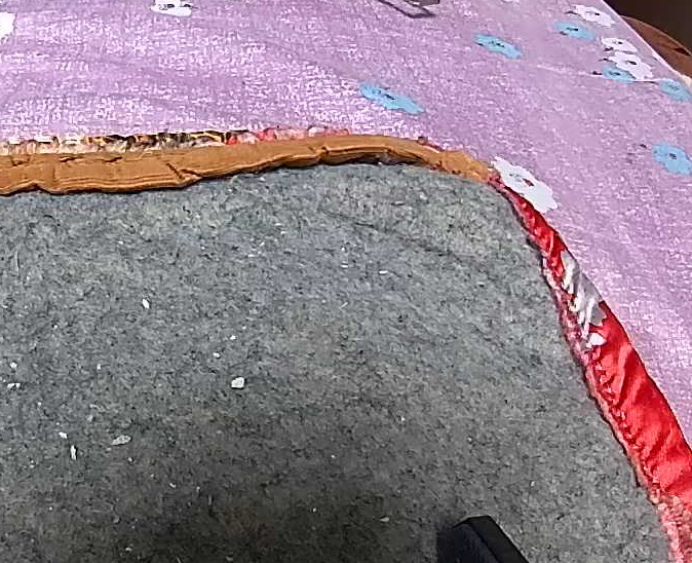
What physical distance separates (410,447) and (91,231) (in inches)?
3.58

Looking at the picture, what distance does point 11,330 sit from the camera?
0.124 meters

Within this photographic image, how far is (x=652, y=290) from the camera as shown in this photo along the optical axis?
0.615ft

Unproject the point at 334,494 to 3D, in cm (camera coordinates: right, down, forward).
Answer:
(-0.1, 4.1, 11.7)

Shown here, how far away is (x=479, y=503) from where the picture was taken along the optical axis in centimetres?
12.2

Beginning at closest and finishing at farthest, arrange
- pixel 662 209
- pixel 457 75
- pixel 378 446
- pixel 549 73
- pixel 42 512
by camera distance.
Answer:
pixel 42 512
pixel 378 446
pixel 662 209
pixel 457 75
pixel 549 73

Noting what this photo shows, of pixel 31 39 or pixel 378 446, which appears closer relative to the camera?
pixel 378 446

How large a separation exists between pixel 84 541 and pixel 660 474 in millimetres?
129

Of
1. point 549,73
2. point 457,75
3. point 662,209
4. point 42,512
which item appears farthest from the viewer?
point 549,73

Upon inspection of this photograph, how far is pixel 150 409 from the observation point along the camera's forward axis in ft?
0.394

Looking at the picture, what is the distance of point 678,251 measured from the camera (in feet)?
0.680

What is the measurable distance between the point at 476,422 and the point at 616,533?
0.042m

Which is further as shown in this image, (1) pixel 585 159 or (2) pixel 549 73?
(2) pixel 549 73

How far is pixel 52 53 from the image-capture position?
20.8 centimetres

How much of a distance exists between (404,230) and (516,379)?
4.8 centimetres

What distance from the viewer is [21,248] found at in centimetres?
13.8

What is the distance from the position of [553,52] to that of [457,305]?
204 millimetres

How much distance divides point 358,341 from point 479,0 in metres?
0.258

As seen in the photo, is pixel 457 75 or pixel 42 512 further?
pixel 457 75

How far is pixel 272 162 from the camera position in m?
0.170

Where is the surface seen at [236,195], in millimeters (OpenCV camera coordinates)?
(-28, -22, 162)

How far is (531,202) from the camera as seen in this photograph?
0.652ft

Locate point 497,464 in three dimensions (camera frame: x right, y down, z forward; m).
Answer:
(0.034, 0.038, 0.129)
